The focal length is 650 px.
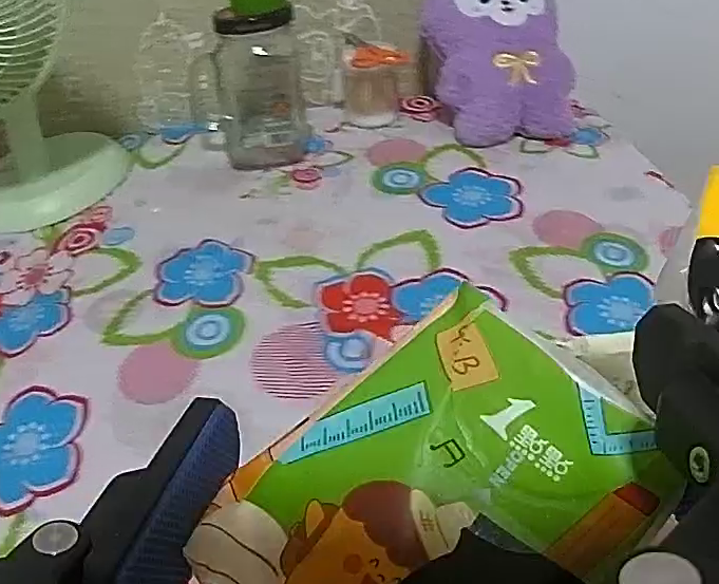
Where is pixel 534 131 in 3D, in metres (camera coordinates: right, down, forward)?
(0.162, -0.149, 0.577)

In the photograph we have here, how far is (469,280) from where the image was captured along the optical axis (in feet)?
1.393

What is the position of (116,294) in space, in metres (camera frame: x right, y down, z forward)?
(-0.173, 0.004, 0.441)

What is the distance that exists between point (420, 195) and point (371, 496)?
0.439 m

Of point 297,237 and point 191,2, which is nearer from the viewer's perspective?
point 297,237

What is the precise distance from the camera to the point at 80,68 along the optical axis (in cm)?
62.5

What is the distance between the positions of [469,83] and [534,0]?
11.1 cm

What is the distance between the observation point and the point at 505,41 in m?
0.549

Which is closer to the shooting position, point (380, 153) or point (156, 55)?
point (380, 153)

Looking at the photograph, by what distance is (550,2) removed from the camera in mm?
576

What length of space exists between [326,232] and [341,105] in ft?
0.816

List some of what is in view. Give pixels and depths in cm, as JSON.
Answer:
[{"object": "green soft pack", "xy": [439, 532], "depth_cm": 8.8}, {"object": "small jar", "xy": [373, 83], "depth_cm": 60.0}, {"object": "floral tablecloth table", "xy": [228, 279], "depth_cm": 44.5}]

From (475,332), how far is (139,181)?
53.4 centimetres

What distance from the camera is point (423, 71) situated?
0.684 m

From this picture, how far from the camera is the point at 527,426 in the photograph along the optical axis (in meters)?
0.096

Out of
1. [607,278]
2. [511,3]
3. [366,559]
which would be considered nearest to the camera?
[366,559]

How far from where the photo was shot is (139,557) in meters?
0.078

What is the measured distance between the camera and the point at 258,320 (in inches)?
16.10
